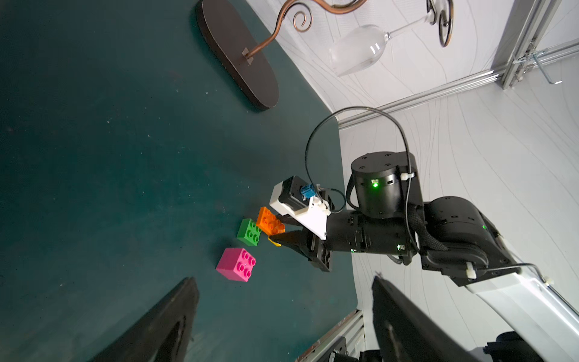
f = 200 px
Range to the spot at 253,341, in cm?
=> Estimated at 31.8 centimeters.
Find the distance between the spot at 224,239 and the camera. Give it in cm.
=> 30.5 centimeters from the camera.
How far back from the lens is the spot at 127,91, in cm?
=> About 23.1 centimeters.
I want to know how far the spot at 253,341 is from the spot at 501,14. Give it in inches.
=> About 36.3 inches.
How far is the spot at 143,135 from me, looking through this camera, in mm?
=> Its depth is about 238 millimeters.
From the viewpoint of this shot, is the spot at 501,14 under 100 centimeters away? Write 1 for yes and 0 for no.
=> 1
